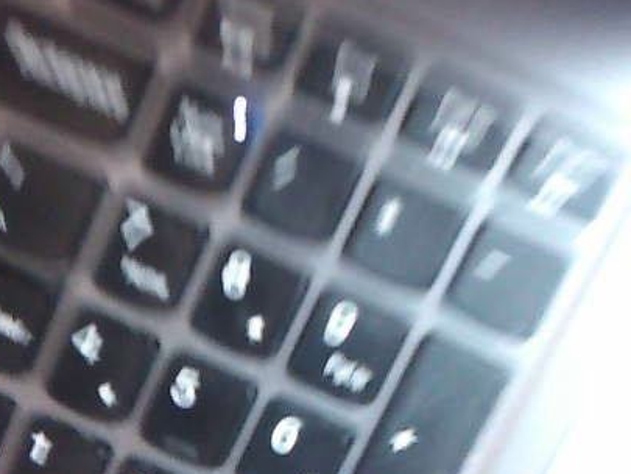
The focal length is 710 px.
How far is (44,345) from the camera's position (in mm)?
101

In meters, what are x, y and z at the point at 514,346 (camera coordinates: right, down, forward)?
(0.027, 0.015, 0.097)

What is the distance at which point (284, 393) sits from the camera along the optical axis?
0.099 m

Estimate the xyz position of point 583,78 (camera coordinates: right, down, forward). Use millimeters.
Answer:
(35, -20, 93)

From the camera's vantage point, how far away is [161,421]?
101 millimetres

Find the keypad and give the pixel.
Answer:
(228, 348)

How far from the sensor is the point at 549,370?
9.8 centimetres

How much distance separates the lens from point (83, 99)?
9.7cm

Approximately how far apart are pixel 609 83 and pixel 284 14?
0.142 feet

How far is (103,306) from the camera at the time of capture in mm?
99

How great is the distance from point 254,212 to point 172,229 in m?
0.012

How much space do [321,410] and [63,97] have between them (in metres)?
0.056

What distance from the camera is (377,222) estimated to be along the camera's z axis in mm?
95

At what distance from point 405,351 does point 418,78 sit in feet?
0.121

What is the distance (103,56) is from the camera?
0.097 metres
